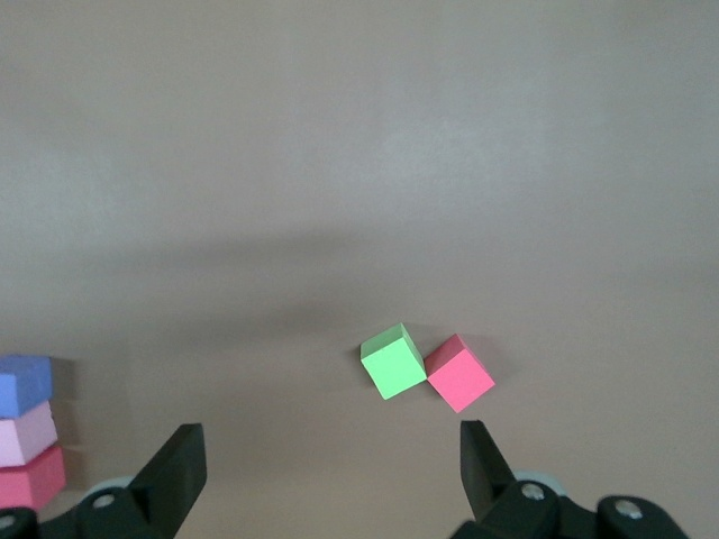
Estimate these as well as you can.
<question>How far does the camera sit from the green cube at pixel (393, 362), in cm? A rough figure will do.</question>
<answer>The depth is 52 cm.</answer>
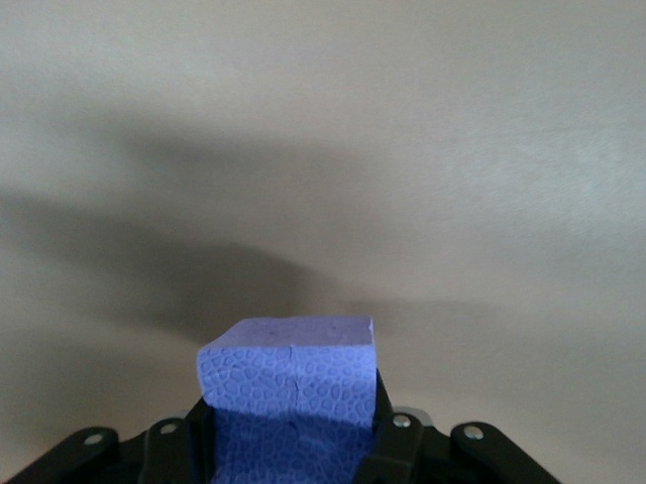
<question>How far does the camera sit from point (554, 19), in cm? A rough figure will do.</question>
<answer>The depth is 21 cm.</answer>
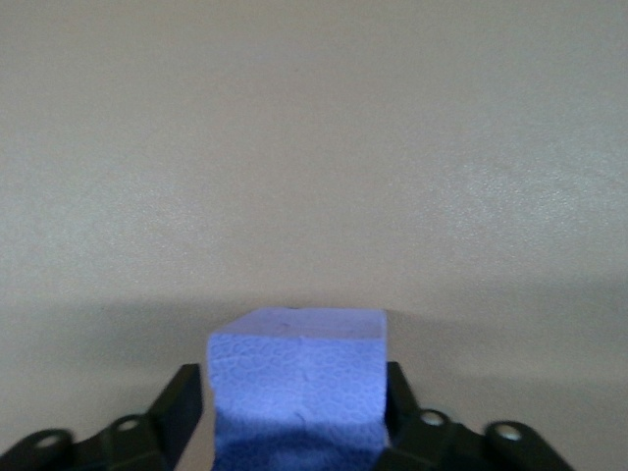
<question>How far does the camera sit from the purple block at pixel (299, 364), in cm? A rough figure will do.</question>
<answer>The depth is 12 cm.</answer>
